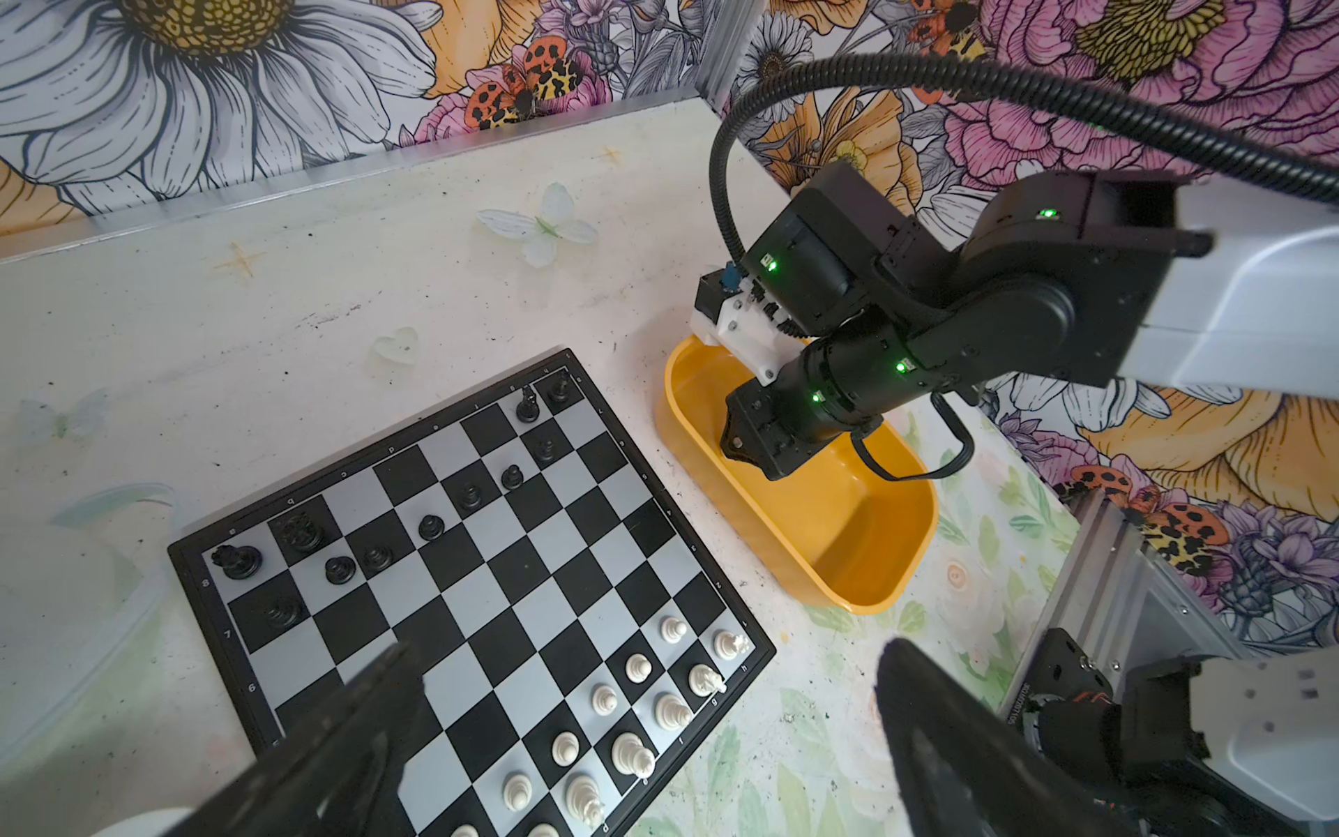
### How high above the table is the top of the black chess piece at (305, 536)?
3.4cm

